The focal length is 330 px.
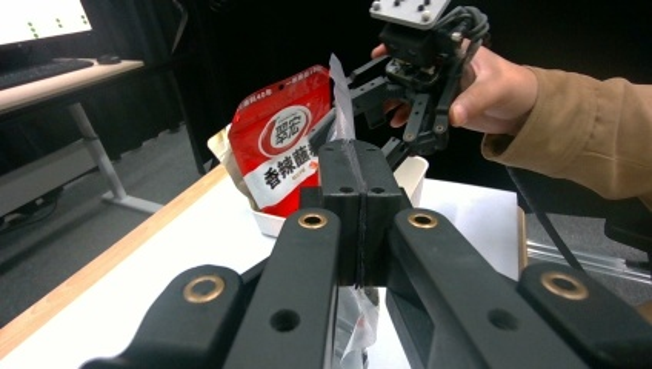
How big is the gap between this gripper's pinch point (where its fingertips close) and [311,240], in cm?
4.1

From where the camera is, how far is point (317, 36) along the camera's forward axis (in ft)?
3.511

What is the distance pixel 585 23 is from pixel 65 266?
197.8 cm

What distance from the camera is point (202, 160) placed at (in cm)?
158.4

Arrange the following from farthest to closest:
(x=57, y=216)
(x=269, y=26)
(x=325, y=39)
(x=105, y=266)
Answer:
1. (x=57, y=216)
2. (x=269, y=26)
3. (x=325, y=39)
4. (x=105, y=266)

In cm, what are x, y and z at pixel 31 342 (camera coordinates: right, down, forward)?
(-33.4, 17.8, 37.6)

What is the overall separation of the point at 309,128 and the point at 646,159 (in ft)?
1.152

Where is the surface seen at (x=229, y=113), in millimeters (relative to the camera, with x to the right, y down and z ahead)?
(-408, -306, 1416)

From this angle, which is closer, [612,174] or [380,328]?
[612,174]

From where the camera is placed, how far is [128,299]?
16.42 inches

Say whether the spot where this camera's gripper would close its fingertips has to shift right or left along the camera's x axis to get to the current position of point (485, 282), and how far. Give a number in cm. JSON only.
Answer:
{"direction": "right", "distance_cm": 2.3}

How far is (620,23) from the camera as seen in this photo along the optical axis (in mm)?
709

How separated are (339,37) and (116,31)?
169.6 cm

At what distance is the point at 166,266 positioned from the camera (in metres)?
0.460

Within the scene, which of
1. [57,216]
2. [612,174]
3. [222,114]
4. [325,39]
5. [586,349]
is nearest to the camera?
[586,349]

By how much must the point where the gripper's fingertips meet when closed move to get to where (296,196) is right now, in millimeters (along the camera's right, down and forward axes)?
(-48, 20, 372)

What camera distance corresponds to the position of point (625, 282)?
1199mm

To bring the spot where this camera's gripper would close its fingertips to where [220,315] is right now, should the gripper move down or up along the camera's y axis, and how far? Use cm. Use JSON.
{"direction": "down", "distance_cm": 2.5}

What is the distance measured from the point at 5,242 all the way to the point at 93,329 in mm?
1781

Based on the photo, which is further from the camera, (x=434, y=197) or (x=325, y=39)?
(x=325, y=39)

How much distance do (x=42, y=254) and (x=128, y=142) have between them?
3.371 feet

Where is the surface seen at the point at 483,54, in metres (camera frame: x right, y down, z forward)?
(0.131, -0.108, 0.276)

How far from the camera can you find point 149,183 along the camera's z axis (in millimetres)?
1985

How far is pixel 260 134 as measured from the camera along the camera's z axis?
406mm

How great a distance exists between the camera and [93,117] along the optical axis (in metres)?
2.091

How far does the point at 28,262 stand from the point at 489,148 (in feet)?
6.303

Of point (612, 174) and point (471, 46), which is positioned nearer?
point (471, 46)
